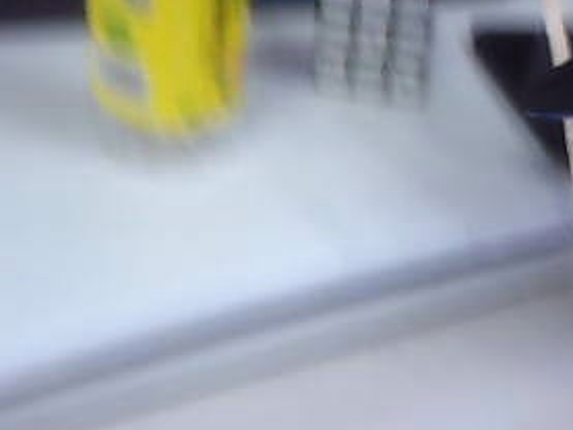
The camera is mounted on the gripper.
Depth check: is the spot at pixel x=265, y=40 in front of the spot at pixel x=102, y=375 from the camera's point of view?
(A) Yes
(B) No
(B) No
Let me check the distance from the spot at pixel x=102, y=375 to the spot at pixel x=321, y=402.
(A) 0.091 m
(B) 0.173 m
(A) 0.091 m
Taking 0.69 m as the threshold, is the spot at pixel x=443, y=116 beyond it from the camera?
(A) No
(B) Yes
(A) No
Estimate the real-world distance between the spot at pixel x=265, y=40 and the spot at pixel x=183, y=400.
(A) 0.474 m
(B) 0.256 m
(B) 0.256 m
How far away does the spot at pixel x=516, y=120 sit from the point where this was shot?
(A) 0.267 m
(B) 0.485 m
(B) 0.485 m
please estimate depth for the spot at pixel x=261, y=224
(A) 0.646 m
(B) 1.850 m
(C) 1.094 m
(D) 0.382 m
(D) 0.382 m
